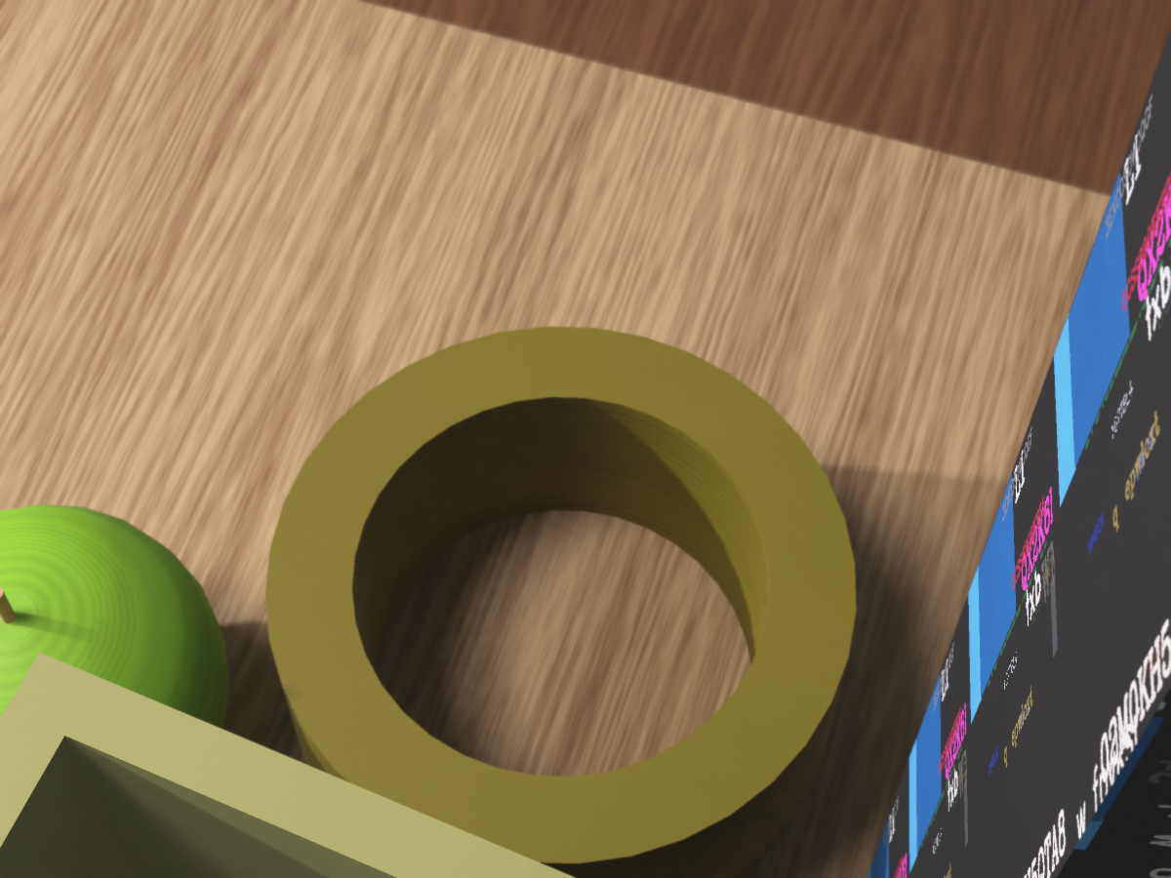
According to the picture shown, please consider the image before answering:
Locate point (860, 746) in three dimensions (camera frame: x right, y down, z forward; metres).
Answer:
(0.054, 0.061, 0.452)

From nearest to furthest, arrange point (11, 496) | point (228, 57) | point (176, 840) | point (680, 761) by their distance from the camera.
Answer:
point (176, 840) < point (680, 761) < point (11, 496) < point (228, 57)

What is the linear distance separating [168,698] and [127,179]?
0.156 m

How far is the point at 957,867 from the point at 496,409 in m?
0.150

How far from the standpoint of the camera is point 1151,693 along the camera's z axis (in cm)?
20.4

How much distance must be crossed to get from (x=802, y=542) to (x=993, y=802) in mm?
134

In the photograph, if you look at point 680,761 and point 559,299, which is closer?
point 680,761

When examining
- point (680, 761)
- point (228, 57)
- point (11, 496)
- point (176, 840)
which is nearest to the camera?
point (176, 840)

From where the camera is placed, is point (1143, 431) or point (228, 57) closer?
point (1143, 431)

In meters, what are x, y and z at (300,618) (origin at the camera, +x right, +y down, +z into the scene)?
(-0.051, 0.032, 0.412)

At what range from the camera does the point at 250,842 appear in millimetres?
278

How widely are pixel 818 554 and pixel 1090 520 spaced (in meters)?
0.182

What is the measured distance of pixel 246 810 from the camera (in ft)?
0.876

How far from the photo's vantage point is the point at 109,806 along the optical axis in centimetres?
29.2

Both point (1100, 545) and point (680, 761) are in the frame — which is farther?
point (680, 761)

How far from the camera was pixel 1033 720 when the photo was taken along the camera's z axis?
0.864 feet

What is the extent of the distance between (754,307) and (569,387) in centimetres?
7.9

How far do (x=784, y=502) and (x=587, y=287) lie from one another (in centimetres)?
9.8

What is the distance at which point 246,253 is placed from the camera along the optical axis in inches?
19.94

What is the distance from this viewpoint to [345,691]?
1.330ft

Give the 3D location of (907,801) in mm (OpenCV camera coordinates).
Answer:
(53, 60, 379)

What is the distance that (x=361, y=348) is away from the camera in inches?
19.48

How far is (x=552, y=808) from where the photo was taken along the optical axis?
1.296 ft
